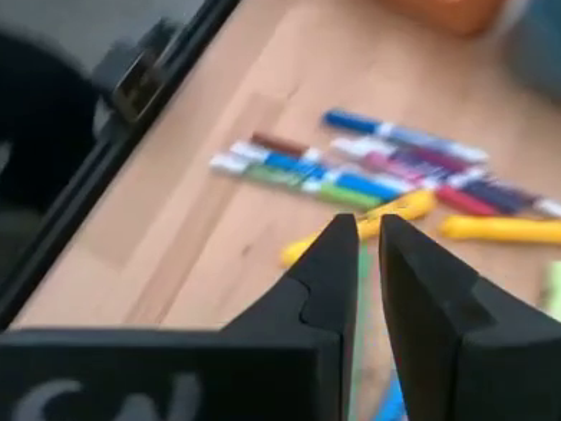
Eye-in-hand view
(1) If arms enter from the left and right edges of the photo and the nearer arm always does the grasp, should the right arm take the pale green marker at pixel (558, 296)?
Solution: Yes.
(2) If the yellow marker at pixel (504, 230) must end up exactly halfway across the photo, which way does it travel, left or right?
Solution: Left.
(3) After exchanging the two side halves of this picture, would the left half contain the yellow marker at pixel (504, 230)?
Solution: Yes.
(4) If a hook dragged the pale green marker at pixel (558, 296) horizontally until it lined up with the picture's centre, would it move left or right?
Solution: Left.
